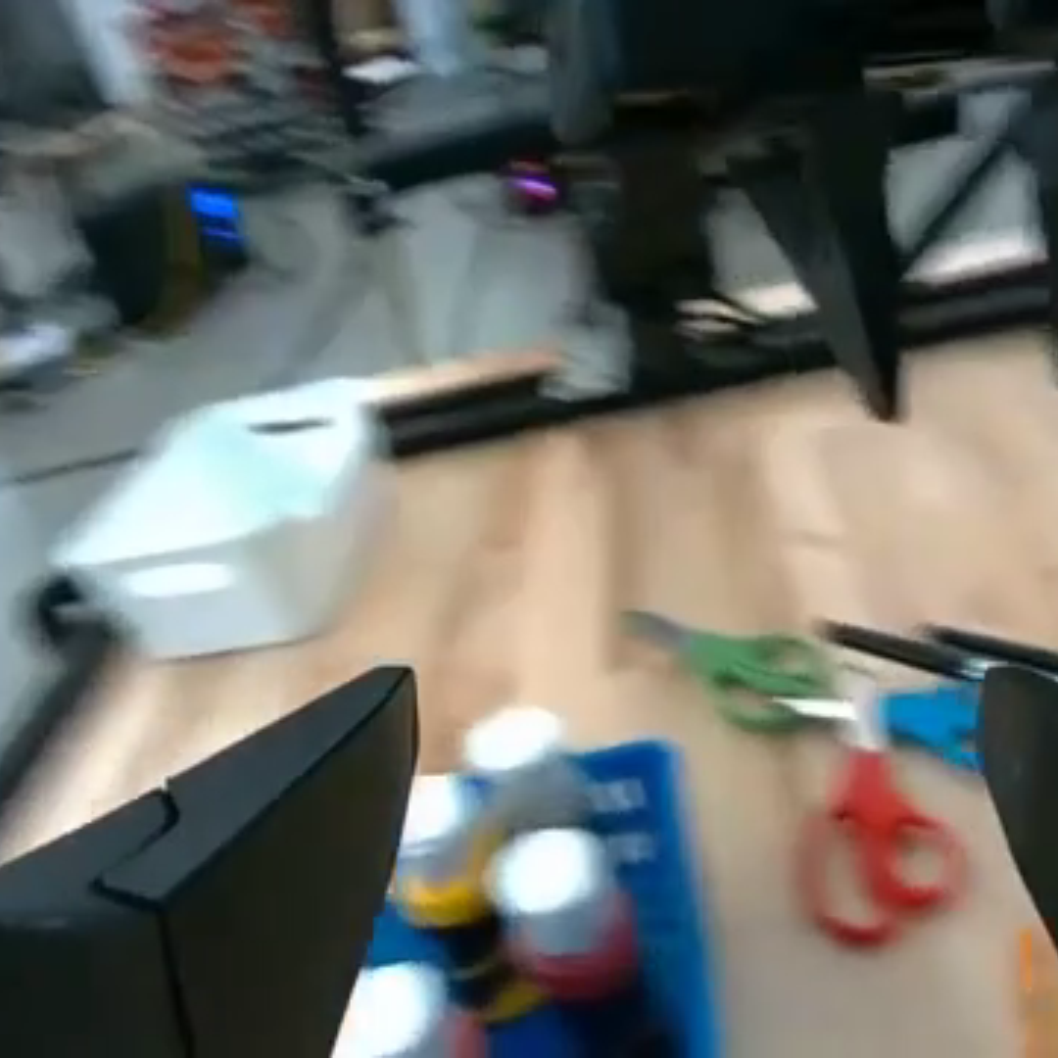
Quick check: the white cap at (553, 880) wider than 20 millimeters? yes
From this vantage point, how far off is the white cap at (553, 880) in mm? 255 millimeters
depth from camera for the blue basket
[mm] 349 millimeters
